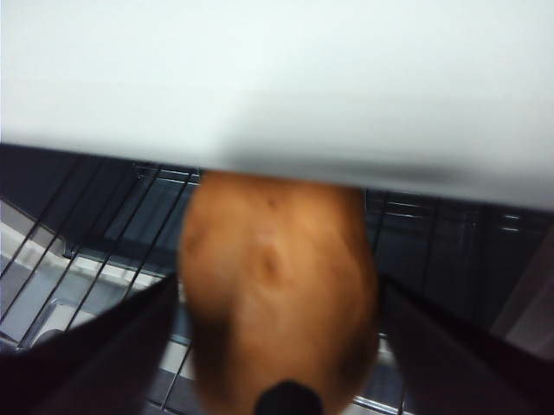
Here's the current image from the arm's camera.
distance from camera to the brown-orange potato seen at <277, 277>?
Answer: Somewhere near 9.8 cm.
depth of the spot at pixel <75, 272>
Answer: Depth: 25.9 cm.
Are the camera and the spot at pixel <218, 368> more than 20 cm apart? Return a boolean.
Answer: False
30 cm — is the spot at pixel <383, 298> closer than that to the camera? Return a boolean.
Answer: True
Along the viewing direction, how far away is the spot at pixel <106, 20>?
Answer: 6.4 cm or so.
